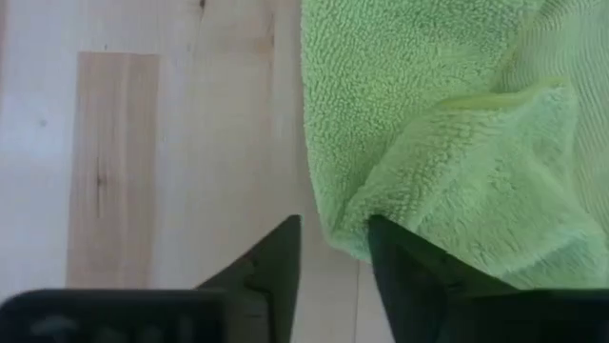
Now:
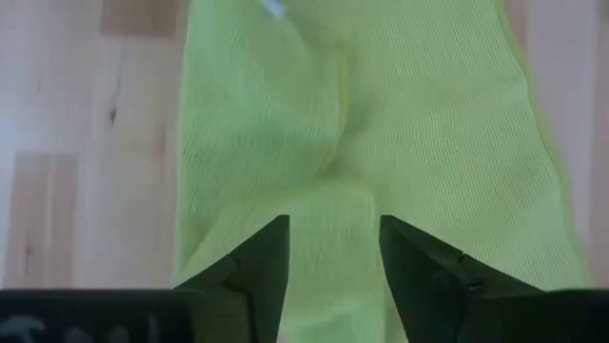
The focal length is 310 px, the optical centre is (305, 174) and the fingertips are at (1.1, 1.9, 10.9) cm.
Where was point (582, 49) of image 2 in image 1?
out of view
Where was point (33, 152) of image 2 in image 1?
[100, 52]
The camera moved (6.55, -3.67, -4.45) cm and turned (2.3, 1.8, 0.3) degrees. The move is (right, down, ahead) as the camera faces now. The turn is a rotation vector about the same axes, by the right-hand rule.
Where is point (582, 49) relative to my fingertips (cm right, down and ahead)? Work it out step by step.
Match in image 1: out of view, so can't triangulate
Estimated depth ≈ 19.3 cm
Right of the camera ≈ 17.4 cm
Down from the camera ≈ -7.9 cm
From the fingertips = (right, down, depth) - fingertips = (17.4, -7.9, 19.3) - (1.1, 1.9, 10.9) = (16.3, -9.8, 8.4) cm
Between the fingers? no
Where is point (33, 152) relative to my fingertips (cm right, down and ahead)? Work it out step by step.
Match in image 1: (100, 52)
Lens distortion: small
Without the rotation = (100, 52) rotated by (-2.3, -1.8, -0.3) degrees = (88, 65)
Disparity in y = 65 - 152 = -87 px
Pixels from centre = 65 - 174 = -109 px
Depth = (focal length * move down - pixels from centre * move ahead) / disparity = (310 * (-3.67) - (-109) * (-4.45)) / (-87) = (-1137.7 - 485.05) / (-87) = -1622.75 / (-87) = 18.7 cm
Right of the camera ≈ -16.6 cm
Down from the camera ≈ -1.3 cm
From the fingertips = (right, down, depth) - fingertips = (-16.6, -1.3, 18.7) - (1.1, 1.9, 10.9) = (-17.7, -3.2, 7.8) cm
Between the fingers? no
